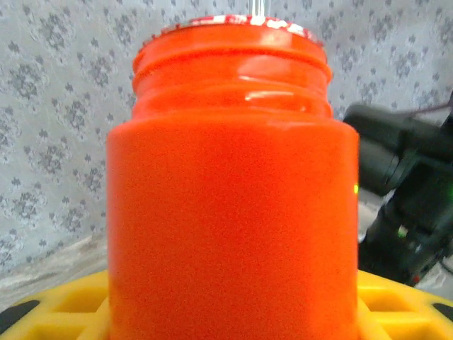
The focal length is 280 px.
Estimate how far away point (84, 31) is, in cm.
45.7
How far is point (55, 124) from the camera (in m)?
0.463
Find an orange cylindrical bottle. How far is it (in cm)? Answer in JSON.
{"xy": [231, 162], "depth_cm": 4.7}
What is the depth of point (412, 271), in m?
0.251
